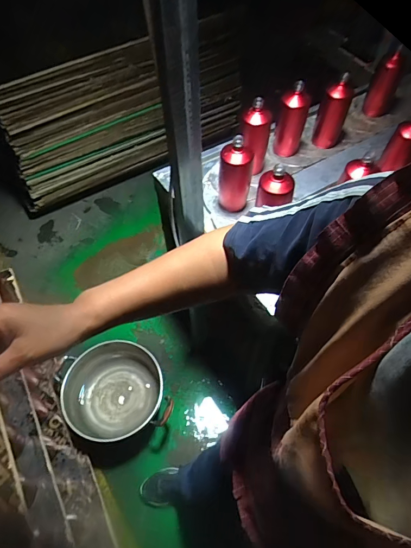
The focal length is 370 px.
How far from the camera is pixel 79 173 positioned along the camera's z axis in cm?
180.0

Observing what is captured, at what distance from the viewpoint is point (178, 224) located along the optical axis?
95.1 centimetres

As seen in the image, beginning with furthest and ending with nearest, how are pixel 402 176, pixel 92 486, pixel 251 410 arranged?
1. pixel 92 486
2. pixel 251 410
3. pixel 402 176

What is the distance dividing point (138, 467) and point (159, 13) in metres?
1.26

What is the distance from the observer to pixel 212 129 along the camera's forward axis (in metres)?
2.09

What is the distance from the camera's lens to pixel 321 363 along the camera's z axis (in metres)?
0.28

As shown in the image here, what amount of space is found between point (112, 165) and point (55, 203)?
1.110 feet

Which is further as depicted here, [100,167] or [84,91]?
[100,167]

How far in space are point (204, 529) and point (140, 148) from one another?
5.449ft

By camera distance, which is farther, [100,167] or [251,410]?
[100,167]

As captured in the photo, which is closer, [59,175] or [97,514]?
[97,514]

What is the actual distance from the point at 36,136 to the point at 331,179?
4.004ft

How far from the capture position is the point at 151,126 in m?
1.88

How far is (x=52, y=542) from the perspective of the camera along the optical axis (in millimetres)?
697

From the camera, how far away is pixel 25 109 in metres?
1.44

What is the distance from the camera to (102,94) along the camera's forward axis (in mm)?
1605

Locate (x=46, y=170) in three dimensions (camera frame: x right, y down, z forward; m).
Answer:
(-0.734, -0.478, 1.700)

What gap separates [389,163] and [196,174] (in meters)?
0.52

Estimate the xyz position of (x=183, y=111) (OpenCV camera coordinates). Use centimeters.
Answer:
(-3.7, -27.3, 61.8)

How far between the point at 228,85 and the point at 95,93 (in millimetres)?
714

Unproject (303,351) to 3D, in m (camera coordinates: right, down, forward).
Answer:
(0.083, 0.066, 0.308)

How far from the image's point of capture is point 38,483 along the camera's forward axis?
2.504ft

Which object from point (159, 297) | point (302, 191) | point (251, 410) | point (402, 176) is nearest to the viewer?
point (402, 176)
